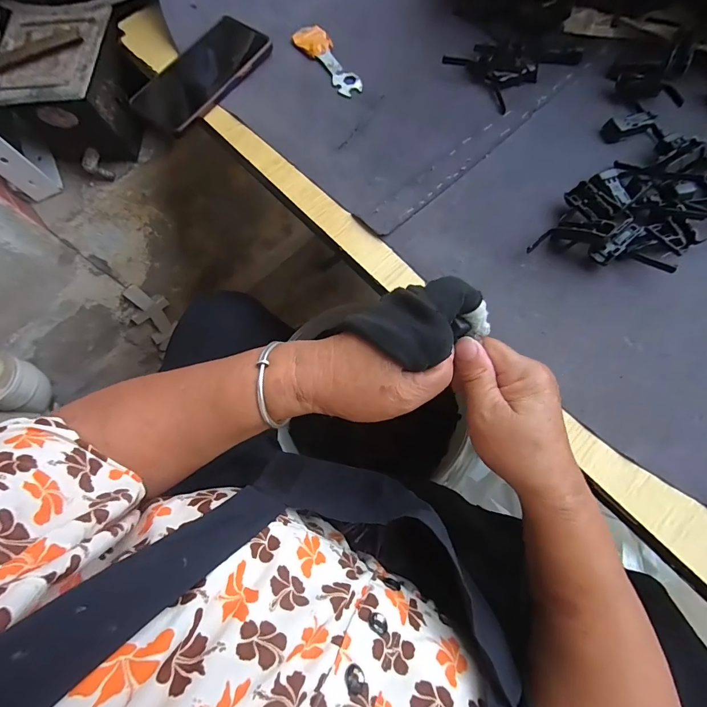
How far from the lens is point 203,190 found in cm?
62.9

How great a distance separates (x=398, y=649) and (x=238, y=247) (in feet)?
2.255

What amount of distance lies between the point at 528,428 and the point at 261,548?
174 millimetres

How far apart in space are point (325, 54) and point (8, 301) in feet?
1.766

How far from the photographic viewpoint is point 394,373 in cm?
22.6

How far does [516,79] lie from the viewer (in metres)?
0.417

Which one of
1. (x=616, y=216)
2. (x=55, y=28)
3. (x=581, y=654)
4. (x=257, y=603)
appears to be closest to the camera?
(x=257, y=603)

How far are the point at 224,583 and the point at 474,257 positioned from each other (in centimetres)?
31.5

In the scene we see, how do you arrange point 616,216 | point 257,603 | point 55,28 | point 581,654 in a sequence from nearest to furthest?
point 257,603 < point 581,654 < point 616,216 < point 55,28

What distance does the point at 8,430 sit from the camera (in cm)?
23.0

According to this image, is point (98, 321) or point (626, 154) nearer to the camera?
point (626, 154)

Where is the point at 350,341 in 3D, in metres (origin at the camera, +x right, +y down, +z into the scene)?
(-0.002, -0.008, 0.237)

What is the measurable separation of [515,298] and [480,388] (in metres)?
0.131

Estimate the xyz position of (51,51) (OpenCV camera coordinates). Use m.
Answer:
(-0.350, -0.350, 0.445)

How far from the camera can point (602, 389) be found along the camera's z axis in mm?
309

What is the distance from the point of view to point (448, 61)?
42.1cm

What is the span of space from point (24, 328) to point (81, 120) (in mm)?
320

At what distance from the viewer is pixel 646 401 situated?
1.004 feet

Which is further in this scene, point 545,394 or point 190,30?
point 190,30

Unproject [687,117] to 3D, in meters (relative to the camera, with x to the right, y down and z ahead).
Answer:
(0.334, -0.236, 0.385)

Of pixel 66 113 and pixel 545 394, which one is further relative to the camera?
pixel 66 113

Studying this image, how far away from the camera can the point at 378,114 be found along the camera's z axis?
41.6 cm

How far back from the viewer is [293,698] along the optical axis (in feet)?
0.568
